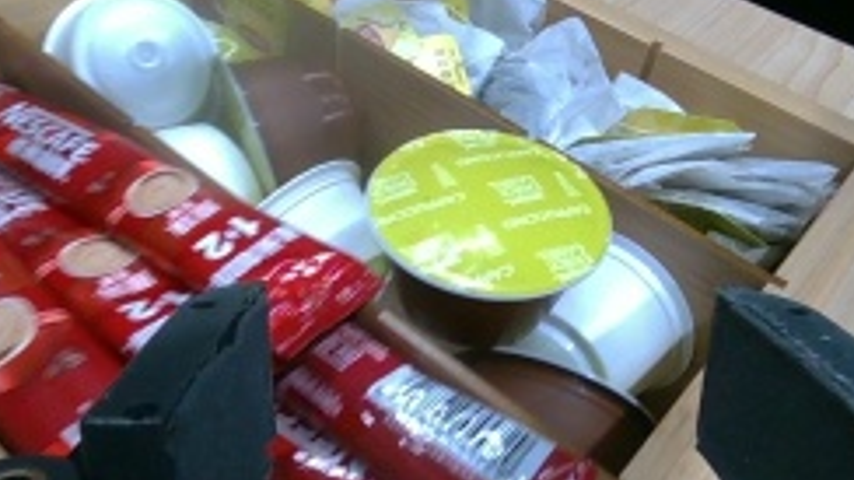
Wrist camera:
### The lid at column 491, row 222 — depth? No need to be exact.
6 in.

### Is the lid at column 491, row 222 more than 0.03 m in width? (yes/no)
Yes.

